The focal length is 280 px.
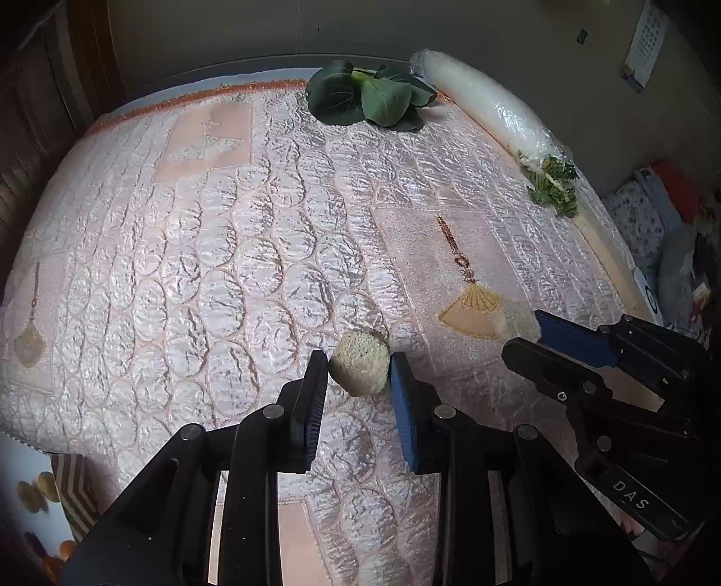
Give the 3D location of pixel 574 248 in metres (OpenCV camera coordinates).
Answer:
(0.238, -0.050, 0.232)

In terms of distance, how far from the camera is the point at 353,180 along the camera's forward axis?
0.213 metres

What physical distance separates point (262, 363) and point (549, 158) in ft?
1.108

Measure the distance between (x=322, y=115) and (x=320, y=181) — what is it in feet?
0.332

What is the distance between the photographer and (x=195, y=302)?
0.153 m

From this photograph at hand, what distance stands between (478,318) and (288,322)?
125 mm

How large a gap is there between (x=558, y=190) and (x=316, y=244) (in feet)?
0.865

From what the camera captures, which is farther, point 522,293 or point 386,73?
point 386,73

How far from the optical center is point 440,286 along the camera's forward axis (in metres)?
0.185

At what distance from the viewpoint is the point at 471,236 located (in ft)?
0.688

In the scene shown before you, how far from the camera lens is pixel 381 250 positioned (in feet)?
0.622

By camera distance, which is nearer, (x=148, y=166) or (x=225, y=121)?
(x=148, y=166)

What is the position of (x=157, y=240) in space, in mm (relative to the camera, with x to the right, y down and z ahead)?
(-148, -41, 166)

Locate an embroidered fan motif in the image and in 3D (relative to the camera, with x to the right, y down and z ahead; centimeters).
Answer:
(471, 311), at (7.9, 1.2, 17.9)

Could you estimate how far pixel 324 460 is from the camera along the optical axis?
128mm

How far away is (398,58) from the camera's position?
1.345 feet

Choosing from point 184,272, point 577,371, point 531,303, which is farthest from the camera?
point 531,303

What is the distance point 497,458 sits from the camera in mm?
61

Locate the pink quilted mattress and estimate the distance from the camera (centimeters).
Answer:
(225, 253), 16.9 centimeters
